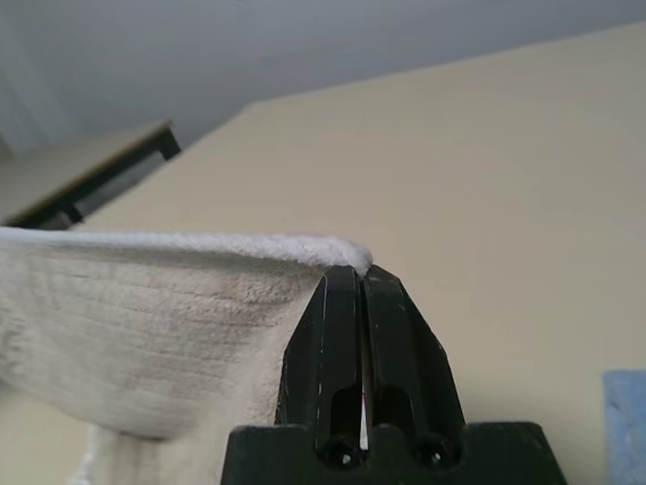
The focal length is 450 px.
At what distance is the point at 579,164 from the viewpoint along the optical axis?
462 mm

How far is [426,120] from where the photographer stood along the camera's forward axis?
2.273 ft

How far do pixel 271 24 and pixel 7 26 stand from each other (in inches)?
52.41

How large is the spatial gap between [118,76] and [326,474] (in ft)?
6.411

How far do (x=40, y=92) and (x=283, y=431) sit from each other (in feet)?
7.810

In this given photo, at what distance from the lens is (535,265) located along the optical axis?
1.190ft

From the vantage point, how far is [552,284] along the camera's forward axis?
34.0 cm

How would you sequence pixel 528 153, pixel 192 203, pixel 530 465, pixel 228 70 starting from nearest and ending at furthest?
pixel 530 465 → pixel 528 153 → pixel 192 203 → pixel 228 70

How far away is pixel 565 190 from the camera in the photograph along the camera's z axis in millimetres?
432

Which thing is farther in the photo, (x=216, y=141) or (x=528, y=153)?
(x=216, y=141)

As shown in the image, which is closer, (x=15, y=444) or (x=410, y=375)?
(x=410, y=375)

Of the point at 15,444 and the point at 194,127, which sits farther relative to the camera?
the point at 194,127

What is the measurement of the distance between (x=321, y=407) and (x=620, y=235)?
0.371m

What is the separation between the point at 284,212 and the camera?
0.580m

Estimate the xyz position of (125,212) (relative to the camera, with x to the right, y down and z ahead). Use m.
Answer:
(-0.355, -0.053, 0.788)

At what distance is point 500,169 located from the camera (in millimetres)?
501

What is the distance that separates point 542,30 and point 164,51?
47.64 inches

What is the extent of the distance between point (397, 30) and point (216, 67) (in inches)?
26.87

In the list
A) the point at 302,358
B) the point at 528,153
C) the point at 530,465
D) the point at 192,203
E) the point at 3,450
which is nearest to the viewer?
the point at 530,465

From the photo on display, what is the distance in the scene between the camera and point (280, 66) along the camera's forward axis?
1341 millimetres

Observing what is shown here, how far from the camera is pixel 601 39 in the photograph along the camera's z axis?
75.1 cm

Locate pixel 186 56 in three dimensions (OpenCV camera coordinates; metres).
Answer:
(-0.468, -0.640, 1.501)

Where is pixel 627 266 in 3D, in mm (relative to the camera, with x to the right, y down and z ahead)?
(225, 18, 332)
